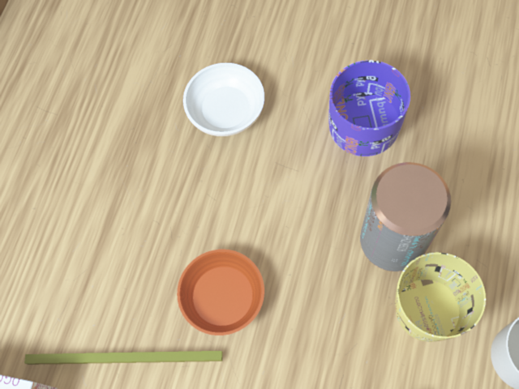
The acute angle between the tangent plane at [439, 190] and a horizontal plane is 1 degree.
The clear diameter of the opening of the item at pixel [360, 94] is 7.5 centimeters.
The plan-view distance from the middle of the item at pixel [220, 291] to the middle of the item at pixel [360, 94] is 23.8 centimeters.
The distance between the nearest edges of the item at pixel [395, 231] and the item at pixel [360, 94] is 6.1 centimeters.
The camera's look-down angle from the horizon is 68 degrees.
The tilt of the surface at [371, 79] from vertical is 1 degree.
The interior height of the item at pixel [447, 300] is 6.4 centimeters.
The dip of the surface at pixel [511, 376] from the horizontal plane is 89 degrees.
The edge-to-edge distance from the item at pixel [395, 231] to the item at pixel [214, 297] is 10.4 centimeters.
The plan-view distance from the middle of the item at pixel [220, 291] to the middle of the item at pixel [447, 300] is 19.8 centimeters.
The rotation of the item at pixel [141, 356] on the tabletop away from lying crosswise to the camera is 0 degrees.
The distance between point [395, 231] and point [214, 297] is 20.1 centimeters.
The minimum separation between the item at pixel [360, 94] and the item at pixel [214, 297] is 15.8 centimeters.
